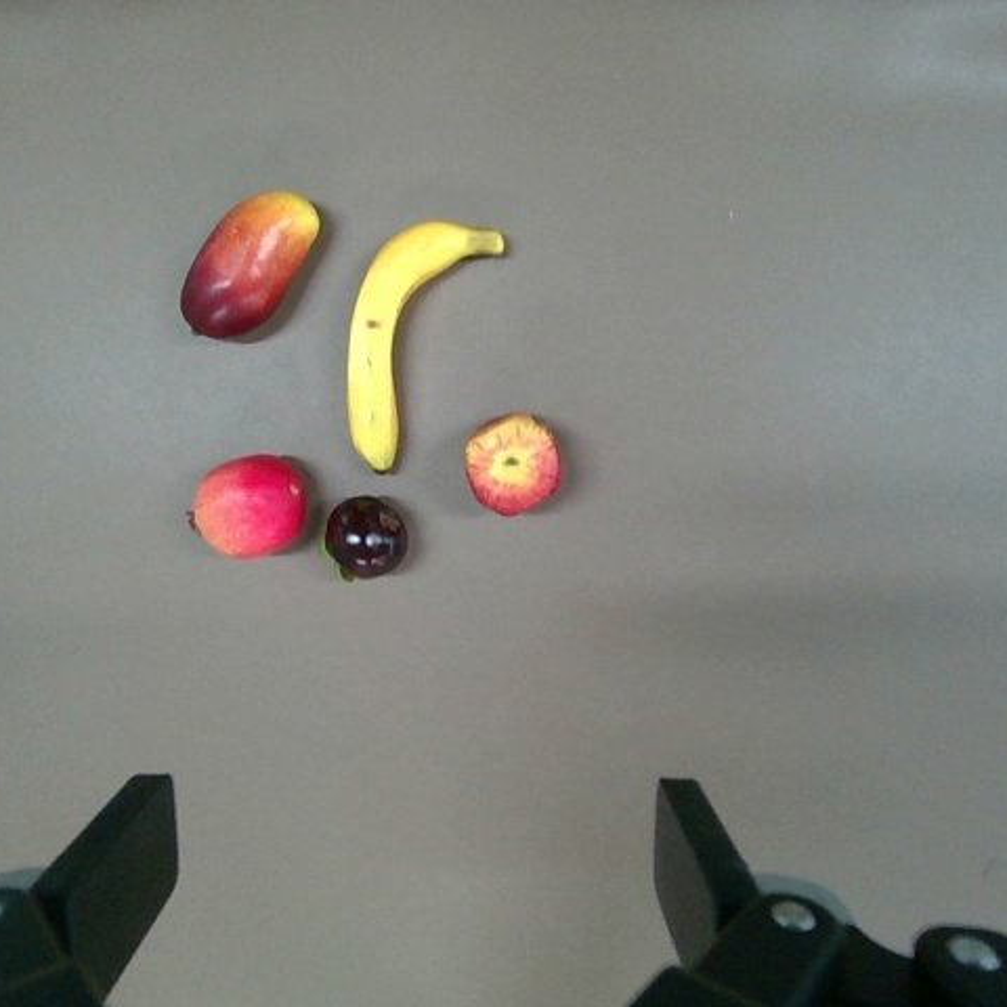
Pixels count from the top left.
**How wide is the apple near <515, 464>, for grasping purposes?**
7 cm

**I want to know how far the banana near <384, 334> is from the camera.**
57 cm

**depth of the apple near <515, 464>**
55 cm

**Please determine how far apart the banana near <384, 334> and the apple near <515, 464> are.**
13 cm

